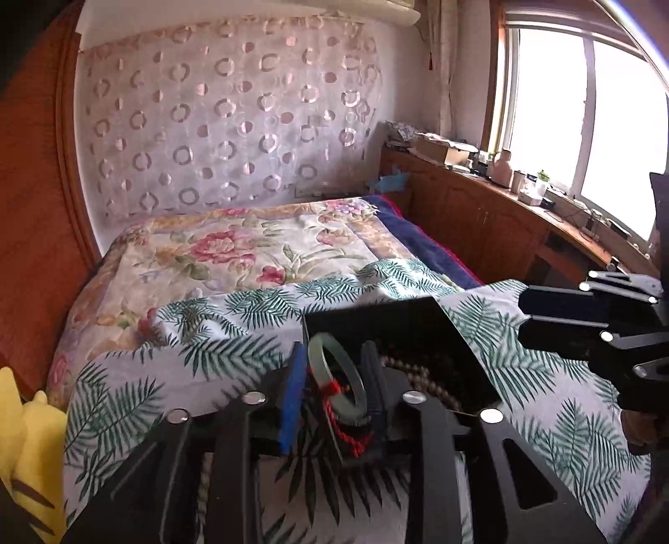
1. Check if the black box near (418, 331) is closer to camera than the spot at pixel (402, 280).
Yes.
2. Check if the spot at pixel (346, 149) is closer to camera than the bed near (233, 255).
No.
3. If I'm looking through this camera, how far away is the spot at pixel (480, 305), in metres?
Roughly 0.318m.
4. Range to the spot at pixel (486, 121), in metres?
That's 1.355m.
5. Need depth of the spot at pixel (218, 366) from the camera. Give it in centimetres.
That's 22.3cm.
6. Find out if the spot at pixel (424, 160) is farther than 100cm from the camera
Yes.
